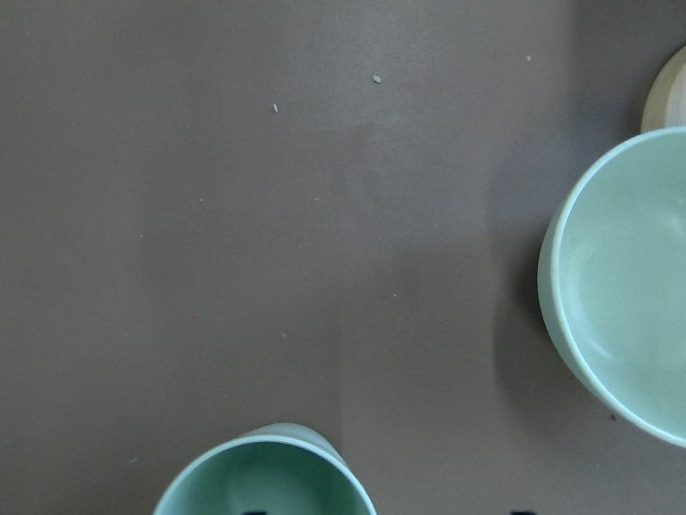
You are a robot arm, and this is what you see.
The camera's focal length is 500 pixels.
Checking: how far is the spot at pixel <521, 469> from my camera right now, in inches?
9.3in
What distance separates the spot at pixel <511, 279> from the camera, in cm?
25.0cm
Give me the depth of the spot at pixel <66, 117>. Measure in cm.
25.0cm
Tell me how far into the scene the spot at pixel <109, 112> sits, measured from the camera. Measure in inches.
9.9in
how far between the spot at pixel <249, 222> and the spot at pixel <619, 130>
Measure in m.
0.201m
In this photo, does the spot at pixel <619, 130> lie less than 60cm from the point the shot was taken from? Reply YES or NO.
YES
